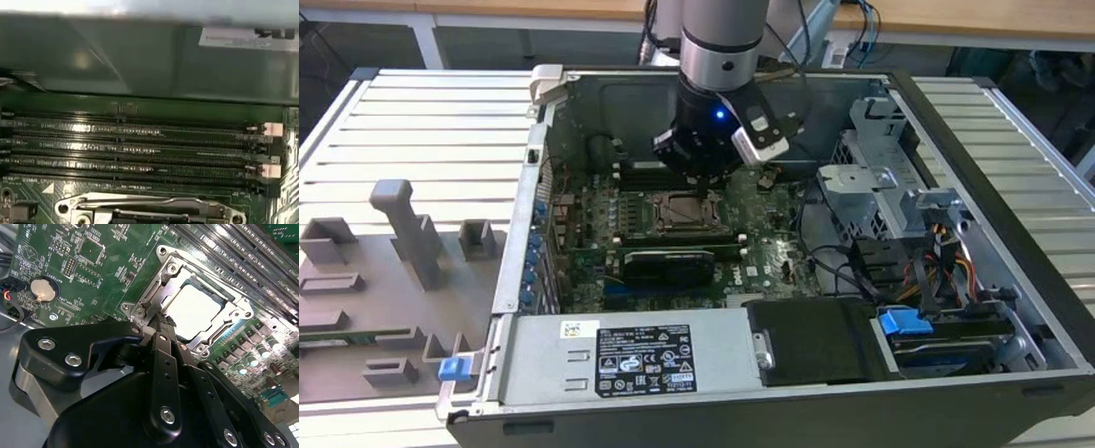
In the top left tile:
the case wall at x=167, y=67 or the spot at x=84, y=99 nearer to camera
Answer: the case wall at x=167, y=67
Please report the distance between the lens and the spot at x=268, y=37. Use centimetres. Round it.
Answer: approximately 7 centimetres
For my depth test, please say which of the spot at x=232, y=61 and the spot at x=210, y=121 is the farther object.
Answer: the spot at x=210, y=121
